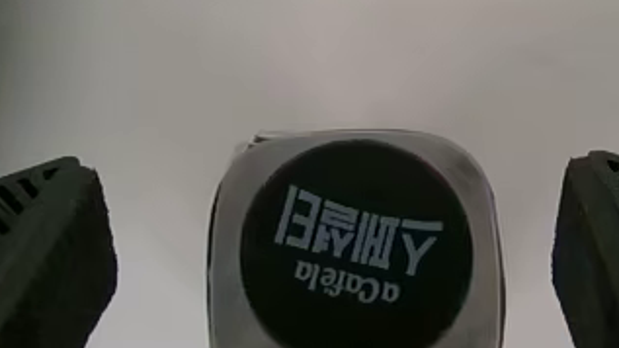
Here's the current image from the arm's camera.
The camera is 293 mm above the work surface.
